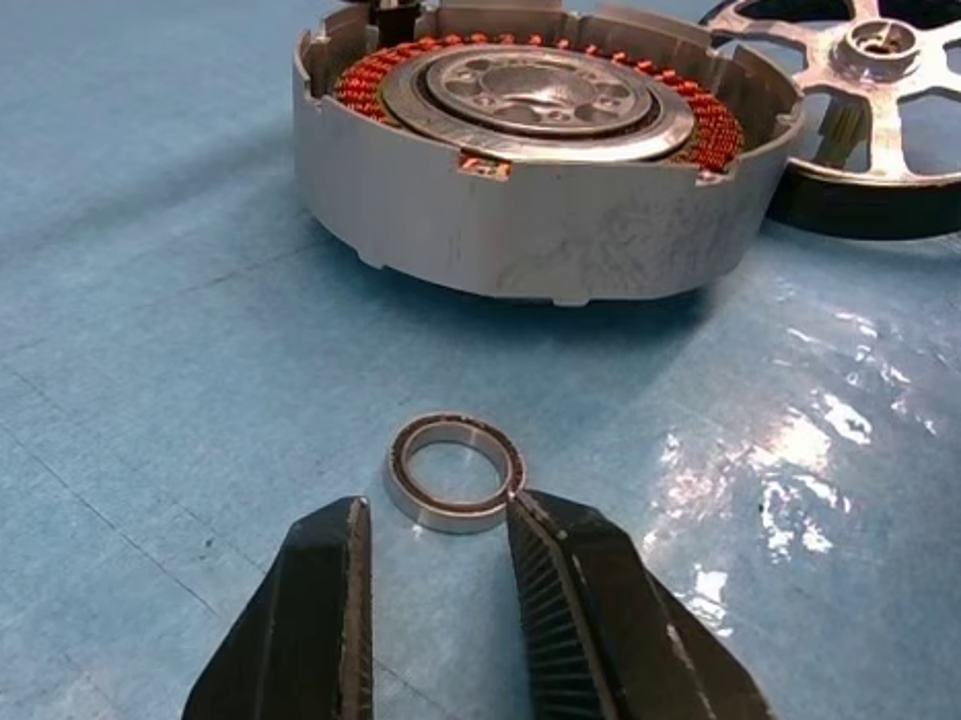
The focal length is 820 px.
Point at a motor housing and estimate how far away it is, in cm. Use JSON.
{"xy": [529, 202], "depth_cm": 12.5}
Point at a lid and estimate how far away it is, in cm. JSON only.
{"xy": [887, 89], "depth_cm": 18.0}
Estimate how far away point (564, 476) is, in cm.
12.5
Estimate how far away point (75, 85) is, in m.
0.219
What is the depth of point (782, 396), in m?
0.141
